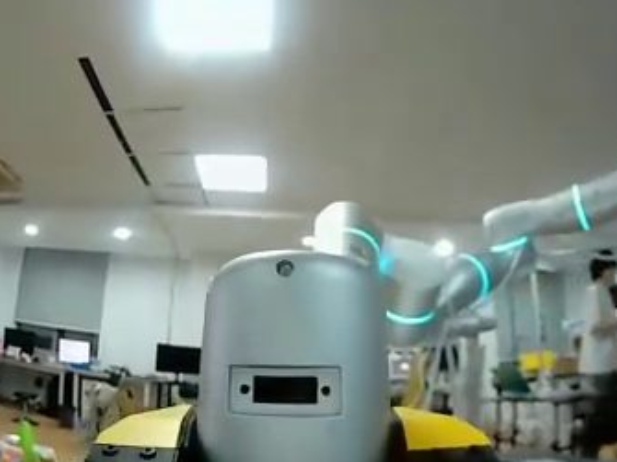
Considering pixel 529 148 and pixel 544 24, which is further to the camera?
pixel 529 148

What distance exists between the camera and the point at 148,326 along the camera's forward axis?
452.3cm

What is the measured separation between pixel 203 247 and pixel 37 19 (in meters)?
3.60

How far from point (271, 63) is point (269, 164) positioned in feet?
3.86

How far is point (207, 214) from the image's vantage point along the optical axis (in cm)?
404.2

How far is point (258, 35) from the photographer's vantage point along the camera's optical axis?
6.241 feet

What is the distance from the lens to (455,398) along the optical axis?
208.7cm

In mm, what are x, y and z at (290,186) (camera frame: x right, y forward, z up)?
(-170, 3623, 412)

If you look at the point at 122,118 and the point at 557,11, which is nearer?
the point at 557,11

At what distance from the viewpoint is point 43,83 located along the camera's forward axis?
6.762 ft

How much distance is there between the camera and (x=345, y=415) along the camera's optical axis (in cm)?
7.6

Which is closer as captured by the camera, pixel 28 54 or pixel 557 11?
pixel 557 11

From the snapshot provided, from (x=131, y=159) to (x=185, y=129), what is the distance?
67.9 cm

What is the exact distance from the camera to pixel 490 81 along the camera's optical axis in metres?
2.23

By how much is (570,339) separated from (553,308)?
59.6 centimetres

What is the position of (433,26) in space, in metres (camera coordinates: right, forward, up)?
(0.692, 1.865, 1.131)

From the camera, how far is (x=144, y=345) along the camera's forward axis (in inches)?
174.28

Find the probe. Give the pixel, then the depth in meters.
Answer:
[295,416], 0.075 meters
